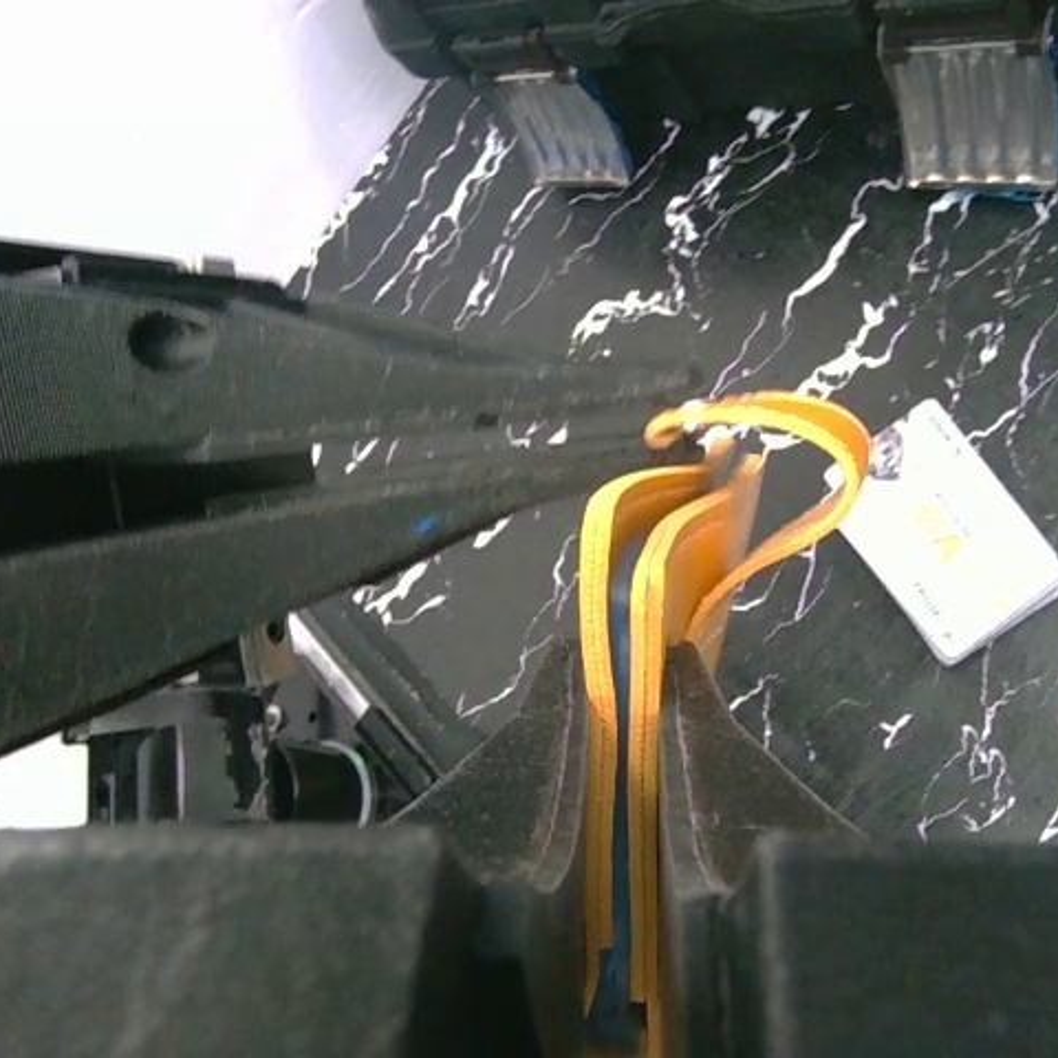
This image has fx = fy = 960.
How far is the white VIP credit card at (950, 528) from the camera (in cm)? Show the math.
Actual span ≈ 5.9 cm
Endpoints: (881, 581), (1004, 488)
Apparent span = √((1004 - 881)² + (581 - 488)²) = 154 px
Depth = focal length · actual span / apparent span = 960 · 5.9 / 154 = 36.8 cm
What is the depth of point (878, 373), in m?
0.429
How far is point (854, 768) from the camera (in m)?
0.387
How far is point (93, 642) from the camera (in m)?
0.114
